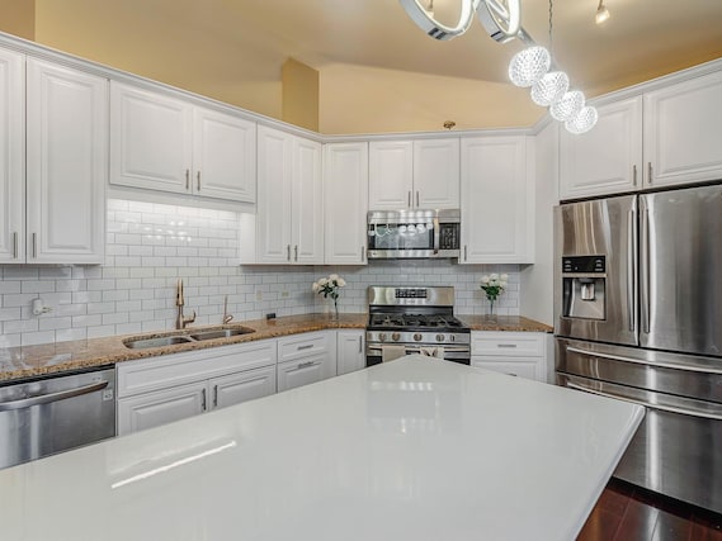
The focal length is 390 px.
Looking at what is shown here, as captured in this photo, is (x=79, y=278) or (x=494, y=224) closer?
(x=79, y=278)

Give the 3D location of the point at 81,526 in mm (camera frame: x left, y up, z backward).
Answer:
(456, -418, -616)

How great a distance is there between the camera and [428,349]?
3013 mm

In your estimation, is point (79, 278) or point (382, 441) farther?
point (79, 278)

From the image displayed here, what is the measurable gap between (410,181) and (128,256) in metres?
2.27

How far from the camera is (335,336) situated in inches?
122

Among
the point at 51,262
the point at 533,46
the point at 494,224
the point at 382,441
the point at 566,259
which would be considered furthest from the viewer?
the point at 494,224

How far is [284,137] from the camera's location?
3.15 meters

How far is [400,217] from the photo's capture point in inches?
133

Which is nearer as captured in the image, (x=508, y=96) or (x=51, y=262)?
(x=51, y=262)

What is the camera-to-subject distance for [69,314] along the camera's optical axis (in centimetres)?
226

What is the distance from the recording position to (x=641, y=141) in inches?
97.5

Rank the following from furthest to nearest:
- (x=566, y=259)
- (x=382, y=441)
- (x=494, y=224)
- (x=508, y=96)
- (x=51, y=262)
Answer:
1. (x=508, y=96)
2. (x=494, y=224)
3. (x=566, y=259)
4. (x=51, y=262)
5. (x=382, y=441)

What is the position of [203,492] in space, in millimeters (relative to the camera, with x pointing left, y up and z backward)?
(300, -423, -730)

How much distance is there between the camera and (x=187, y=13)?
2.71m

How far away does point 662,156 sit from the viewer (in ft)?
7.85

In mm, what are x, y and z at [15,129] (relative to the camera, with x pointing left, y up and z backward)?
(1721, 703, -1866)

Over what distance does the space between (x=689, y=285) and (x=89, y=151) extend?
3.44 metres

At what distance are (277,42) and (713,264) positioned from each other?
3264 mm

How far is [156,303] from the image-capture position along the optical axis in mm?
2661

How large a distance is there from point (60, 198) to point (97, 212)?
0.59 feet

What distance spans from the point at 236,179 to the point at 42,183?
1160 millimetres

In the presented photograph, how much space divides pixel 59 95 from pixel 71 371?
4.76 feet
